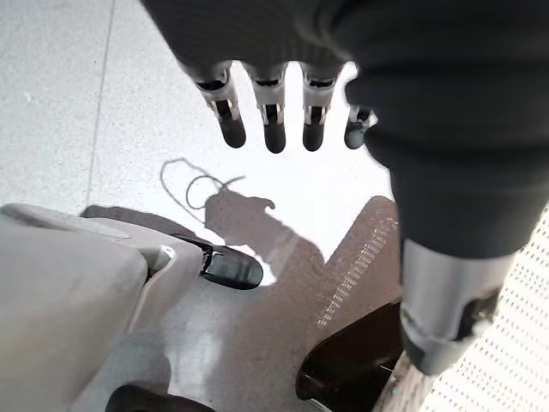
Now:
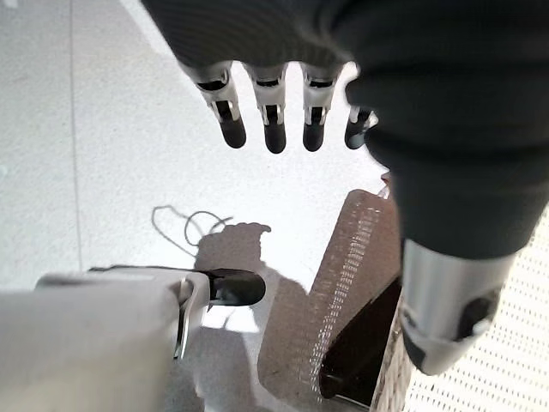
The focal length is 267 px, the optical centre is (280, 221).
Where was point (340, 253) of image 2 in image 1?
[348, 258]
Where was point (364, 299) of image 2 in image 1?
[361, 309]
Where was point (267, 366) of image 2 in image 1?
[248, 351]
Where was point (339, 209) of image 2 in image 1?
[356, 212]
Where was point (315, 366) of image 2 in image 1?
[296, 362]
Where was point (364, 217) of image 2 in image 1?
[380, 226]
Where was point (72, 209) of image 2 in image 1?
[88, 152]
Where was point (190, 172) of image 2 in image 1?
[213, 140]
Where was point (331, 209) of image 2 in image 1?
[349, 210]
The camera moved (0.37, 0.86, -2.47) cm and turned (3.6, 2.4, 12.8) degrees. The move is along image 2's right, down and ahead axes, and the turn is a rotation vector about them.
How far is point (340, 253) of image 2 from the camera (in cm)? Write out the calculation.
In image 1: (348, 258)
Lens distortion: small
Corrected for the turn = (348, 258) rotated by (-3.6, -2.4, -12.8) degrees = (345, 260)
Disparity in y = 260 − 253 = 7 px, too small to triangulate
Depth ≈ 56.6 cm
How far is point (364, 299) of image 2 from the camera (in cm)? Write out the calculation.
In image 1: (361, 309)
Lens distortion: small
Corrected for the turn = (361, 309) rotated by (-3.6, -2.4, -12.8) degrees = (370, 307)
Disparity in y = 307 − 299 = 8 px, too small to triangulate
Depth ≈ 55.4 cm
